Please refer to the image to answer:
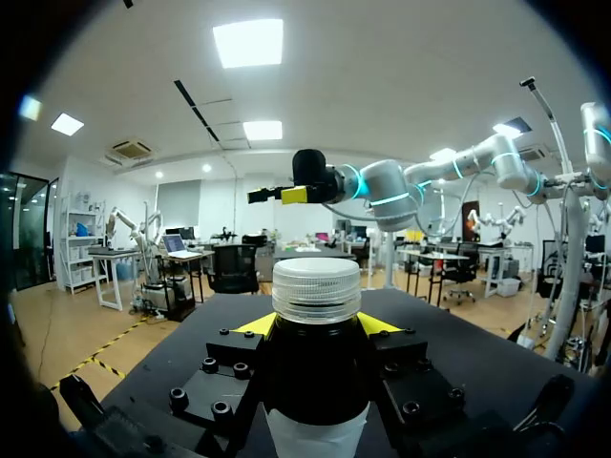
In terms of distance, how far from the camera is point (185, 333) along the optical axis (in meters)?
0.341

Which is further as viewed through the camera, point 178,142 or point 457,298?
point 457,298

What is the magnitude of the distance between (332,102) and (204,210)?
342.4 cm

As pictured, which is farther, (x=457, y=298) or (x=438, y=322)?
(x=457, y=298)

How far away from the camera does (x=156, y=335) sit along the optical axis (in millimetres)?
1329

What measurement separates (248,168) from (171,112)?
2.123 meters

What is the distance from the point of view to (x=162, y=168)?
2.911 meters

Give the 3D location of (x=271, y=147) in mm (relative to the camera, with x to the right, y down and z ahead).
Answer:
(-658, -1429, 3010)

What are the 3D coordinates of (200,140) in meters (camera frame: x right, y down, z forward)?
(-1.657, -1.416, 2.444)

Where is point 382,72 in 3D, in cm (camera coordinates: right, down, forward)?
(64.5, -150.3, 133.3)

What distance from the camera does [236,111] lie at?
6.270 ft

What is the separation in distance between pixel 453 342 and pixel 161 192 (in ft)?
17.786

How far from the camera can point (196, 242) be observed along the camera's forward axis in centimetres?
348.0

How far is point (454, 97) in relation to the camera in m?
1.412

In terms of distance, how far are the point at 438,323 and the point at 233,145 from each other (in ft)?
10.861

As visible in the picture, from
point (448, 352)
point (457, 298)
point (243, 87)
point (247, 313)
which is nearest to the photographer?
point (448, 352)

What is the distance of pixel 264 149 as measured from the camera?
9.907ft

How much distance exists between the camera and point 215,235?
353.8 cm

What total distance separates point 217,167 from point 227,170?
0.253m

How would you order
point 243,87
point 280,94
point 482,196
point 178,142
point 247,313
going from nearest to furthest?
point 247,313 → point 243,87 → point 280,94 → point 178,142 → point 482,196

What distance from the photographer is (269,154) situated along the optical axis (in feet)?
10.120

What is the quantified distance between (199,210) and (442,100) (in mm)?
4724

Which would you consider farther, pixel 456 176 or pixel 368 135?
pixel 368 135
